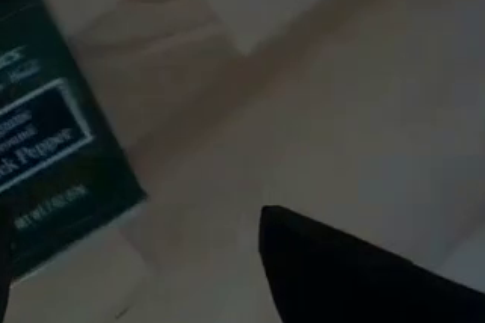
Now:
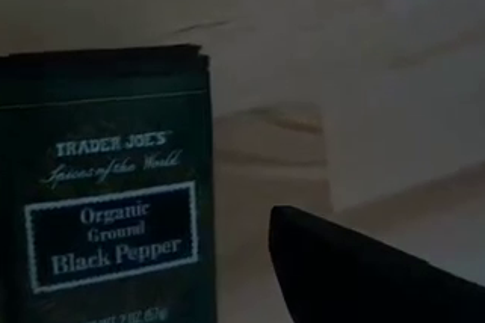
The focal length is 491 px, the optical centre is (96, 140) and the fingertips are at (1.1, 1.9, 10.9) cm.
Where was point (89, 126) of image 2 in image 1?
out of view
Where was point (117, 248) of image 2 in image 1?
[17, 152]
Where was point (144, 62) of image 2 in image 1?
out of view
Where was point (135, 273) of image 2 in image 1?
[42, 167]
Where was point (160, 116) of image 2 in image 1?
[7, 38]
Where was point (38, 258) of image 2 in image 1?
out of view
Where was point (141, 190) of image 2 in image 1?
[17, 101]
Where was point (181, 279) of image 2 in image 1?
[85, 158]
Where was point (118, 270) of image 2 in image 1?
[27, 169]
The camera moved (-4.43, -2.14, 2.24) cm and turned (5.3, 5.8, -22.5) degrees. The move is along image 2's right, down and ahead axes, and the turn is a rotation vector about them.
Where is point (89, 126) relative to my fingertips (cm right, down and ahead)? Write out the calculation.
Match in image 1: out of view, so can't triangulate
Estimated depth ≈ 11.4 cm
Right of the camera = (x - centre x) * depth / focal length = (89 - 96) * 11.4 / 491 = -0.2 cm
Down from the camera = (y - centre y) * depth / focal length = (126 - 140) * 11.4 / 491 = -0.3 cm
From the fingertips = (right, down, depth) - fingertips = (-0.2, -0.3, 11.4) - (1.1, 1.9, 10.9) = (-1.3, -2.2, 0.5) cm
Between the fingers? no
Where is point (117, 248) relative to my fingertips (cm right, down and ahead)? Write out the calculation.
Match in image 1: (17, 152)
Lens distortion: small
Without the rotation = (17, 152) rotated by (-5.3, -5.8, 22.5) degrees = (-42, 155)
Parallax in x = -42 - 117 = -159 px
Pixels from centre = -42 - 96 = -138 px
Depth = (focal length * move right - pixels from centre * move ahead) / parallax = (491 * (-4.43) - (-138) * 2.24) / (-159) = (-2175.13 - (-309.12)) / (-159) = -1866.01 / (-159) = 11.7 cm
Right of the camera = (x - centre x) * depth / focal length = (117 - 96) * 11.7 / 491 = 0.5 cm
Down from the camera = (y - centre y) * depth / focal length = (248 - 140) * 11.7 / 491 = 2.6 cm
From the fingertips = (right, down, depth) - fingertips = (0.5, 2.6, 11.7) - (1.1, 1.9, 10.9) = (-0.6, 0.7, 0.8) cm
Between the fingers? maybe
